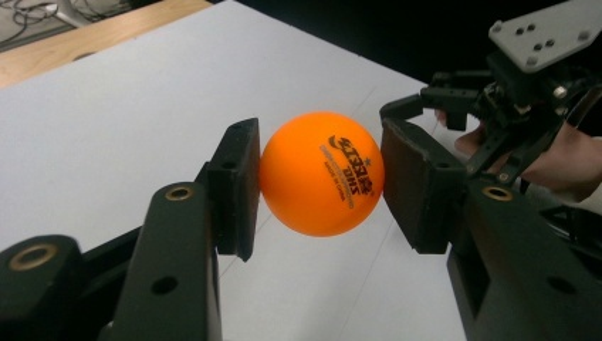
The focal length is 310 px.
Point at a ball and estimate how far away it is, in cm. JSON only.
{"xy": [321, 172], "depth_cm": 9.8}
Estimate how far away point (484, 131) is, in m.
0.265
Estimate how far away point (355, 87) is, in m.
0.422
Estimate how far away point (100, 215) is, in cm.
23.6
